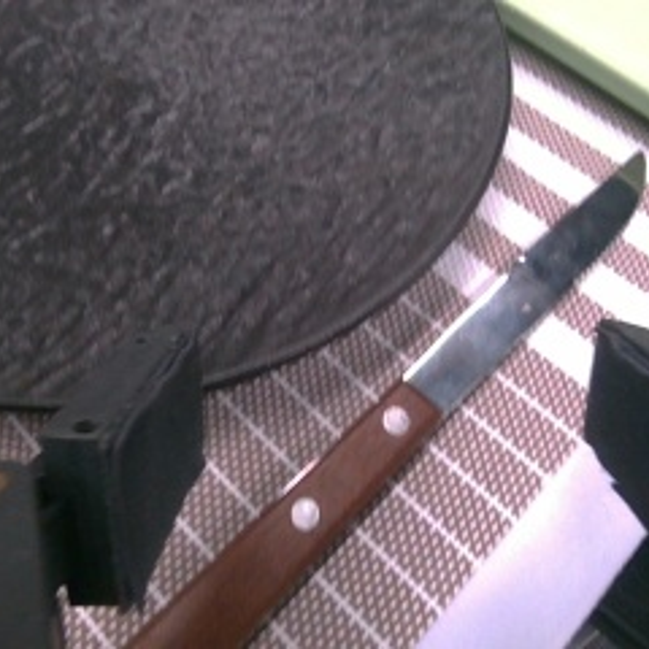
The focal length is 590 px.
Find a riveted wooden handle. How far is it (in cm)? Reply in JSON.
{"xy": [214, 615], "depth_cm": 11.5}
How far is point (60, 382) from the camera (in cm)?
12.0
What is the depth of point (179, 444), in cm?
8.6
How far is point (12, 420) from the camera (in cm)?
13.7
